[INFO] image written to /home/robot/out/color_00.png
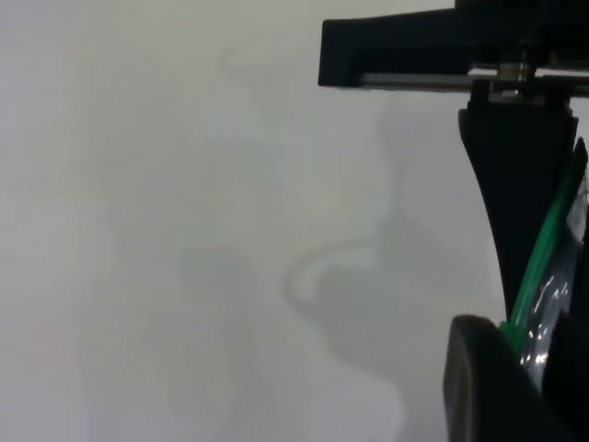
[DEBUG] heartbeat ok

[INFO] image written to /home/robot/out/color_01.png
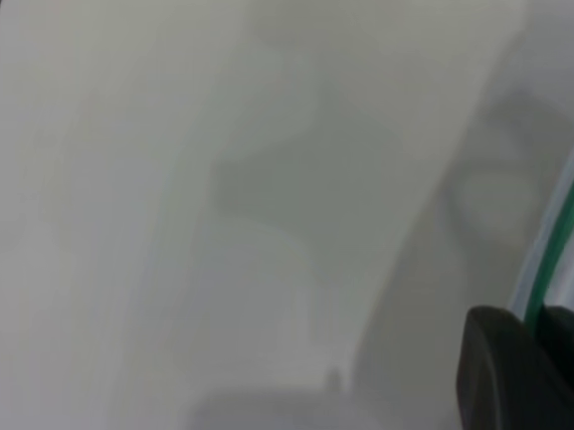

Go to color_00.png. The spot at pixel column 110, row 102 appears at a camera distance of 471 millimeters.
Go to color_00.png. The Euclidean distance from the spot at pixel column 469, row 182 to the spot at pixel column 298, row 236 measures 128 millimeters.
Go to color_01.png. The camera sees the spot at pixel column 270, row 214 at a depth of 323 millimeters.
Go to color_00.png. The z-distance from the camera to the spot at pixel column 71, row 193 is 435 millimeters.
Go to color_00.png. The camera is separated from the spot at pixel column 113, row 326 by 384 millimeters.
